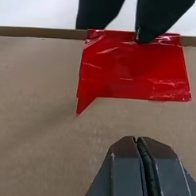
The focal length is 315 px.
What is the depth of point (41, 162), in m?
0.103
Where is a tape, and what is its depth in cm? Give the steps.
Position in the image: (134, 67)
Endpoints: (79, 73), (184, 61)
Apparent size = √((184 - 79)² + (73 - 61)²) = 106 px
True size ≈ 4.7 cm
Distance = focal length × true size / apparent size = 315 × 4.7 / 106 = 14.0 cm
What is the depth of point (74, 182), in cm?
9.9
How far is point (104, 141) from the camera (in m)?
0.109
